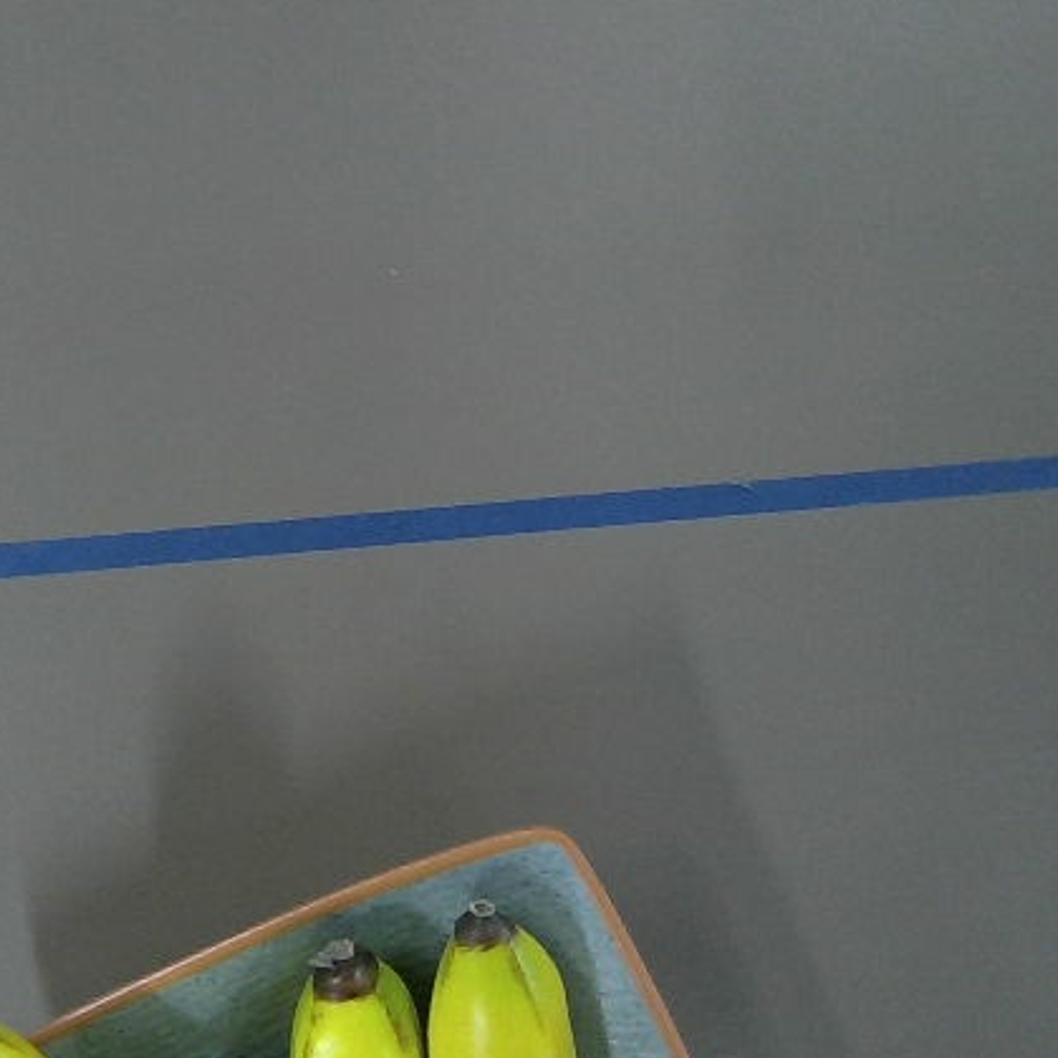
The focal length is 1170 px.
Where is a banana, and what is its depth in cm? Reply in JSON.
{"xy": [503, 1056], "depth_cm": 28.1}
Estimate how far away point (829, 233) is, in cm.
35.5
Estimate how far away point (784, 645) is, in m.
0.362
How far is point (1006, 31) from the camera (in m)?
0.355
